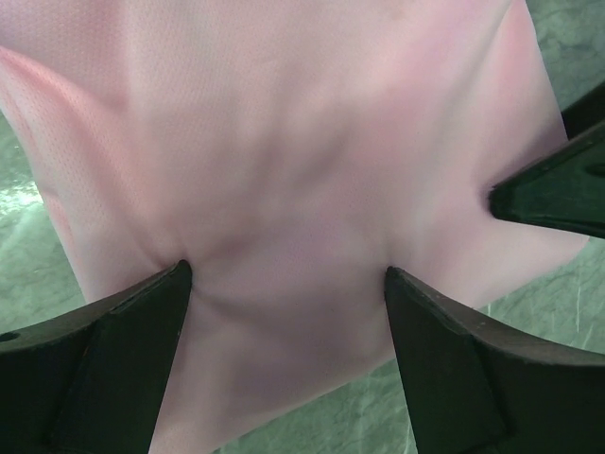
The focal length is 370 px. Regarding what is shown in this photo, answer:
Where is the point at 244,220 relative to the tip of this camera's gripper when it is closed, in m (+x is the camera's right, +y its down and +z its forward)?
(-0.017, -0.021, -0.002)

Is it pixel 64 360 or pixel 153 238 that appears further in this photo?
pixel 153 238

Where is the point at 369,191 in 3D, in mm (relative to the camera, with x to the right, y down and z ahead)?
(29, -16, 158)

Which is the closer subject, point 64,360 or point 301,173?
point 64,360

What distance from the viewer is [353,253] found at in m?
0.16

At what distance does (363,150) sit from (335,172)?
16 millimetres

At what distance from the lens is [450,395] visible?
0.08 metres

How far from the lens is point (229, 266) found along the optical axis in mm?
148

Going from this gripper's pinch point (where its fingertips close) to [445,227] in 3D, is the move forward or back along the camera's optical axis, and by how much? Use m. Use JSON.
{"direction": "forward", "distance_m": 0.021}

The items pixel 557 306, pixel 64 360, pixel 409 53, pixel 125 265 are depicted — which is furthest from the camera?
pixel 557 306

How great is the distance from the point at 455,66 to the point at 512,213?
70 mm

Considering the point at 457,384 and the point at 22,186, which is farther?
the point at 22,186

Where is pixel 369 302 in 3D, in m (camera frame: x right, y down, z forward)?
(0.030, 0.032, 0.165)

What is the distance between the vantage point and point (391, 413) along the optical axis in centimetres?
20.0

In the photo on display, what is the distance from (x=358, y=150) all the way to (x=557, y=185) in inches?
2.97

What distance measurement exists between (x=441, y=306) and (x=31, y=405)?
93mm

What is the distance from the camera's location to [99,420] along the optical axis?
85mm

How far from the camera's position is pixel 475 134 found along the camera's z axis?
17.0 cm

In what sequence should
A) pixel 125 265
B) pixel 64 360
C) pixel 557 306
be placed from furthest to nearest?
pixel 557 306, pixel 125 265, pixel 64 360

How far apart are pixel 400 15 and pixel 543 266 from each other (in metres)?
0.14

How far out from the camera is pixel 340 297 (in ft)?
0.53

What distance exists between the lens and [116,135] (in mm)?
129

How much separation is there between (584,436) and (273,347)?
12.0 centimetres

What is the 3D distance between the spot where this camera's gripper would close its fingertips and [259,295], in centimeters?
1.5

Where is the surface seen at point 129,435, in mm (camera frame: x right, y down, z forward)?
(-47, 56, 99)

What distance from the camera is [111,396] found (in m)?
0.09

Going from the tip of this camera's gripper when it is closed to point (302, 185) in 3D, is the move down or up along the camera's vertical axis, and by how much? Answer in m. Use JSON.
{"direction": "up", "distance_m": 0.035}
